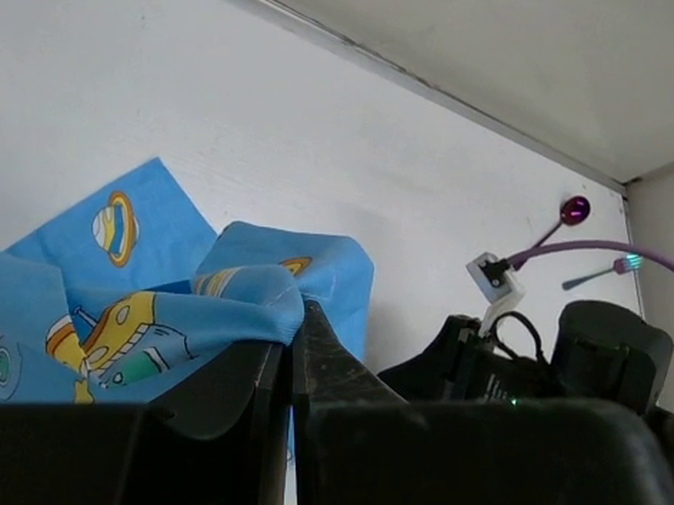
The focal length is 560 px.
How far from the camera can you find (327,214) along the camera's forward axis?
1.845 feet

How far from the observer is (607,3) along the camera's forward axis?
2.011ft

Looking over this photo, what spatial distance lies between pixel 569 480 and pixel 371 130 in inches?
24.44

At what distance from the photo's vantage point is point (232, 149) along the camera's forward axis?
515 mm

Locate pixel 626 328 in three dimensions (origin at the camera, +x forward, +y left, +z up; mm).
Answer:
(388, -197, -52)

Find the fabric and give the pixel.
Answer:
(183, 311)

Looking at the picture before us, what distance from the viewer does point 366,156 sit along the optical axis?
617 mm

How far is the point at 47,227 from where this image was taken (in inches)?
15.82

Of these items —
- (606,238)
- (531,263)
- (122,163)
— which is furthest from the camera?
(606,238)

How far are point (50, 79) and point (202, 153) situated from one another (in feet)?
0.439

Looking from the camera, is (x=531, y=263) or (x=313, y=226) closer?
(x=313, y=226)

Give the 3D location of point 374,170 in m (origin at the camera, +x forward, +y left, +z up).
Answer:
(0.619, -0.041, 0.091)

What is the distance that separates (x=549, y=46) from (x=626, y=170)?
1.262ft

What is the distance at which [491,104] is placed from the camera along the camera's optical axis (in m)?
0.783

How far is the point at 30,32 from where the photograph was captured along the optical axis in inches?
17.01

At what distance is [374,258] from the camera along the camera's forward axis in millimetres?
584

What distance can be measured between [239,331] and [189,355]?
0.014 meters

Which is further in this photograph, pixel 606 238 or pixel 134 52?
pixel 606 238
